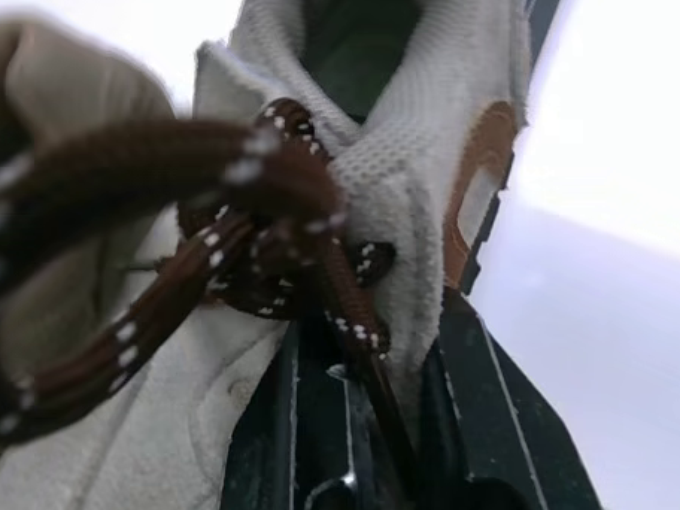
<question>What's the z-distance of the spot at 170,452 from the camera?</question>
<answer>8.4cm</answer>
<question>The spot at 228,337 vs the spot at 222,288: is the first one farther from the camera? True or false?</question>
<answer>true</answer>
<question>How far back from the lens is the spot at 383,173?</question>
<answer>7.1cm</answer>
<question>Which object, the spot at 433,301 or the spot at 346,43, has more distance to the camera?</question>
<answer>the spot at 346,43</answer>
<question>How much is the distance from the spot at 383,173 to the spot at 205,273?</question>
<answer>2.5cm</answer>
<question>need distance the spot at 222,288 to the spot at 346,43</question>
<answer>6.3cm</answer>
